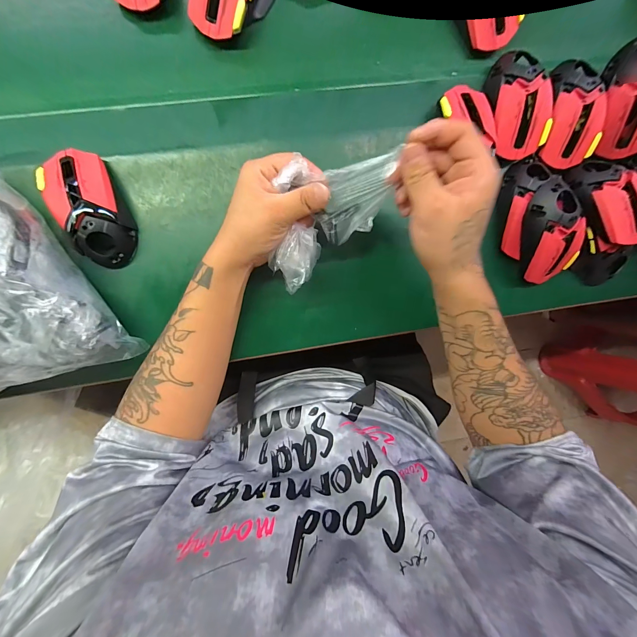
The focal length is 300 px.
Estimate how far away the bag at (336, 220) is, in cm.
30.0
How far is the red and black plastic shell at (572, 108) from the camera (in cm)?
35.8
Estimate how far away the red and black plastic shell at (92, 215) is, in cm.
32.7
